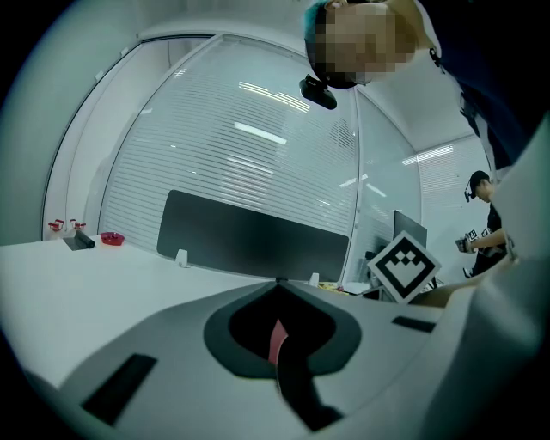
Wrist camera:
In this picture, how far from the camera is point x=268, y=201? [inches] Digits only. 20.5
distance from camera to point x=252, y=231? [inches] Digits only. 18.1
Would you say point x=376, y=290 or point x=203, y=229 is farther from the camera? point x=203, y=229
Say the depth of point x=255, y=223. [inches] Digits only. 18.2
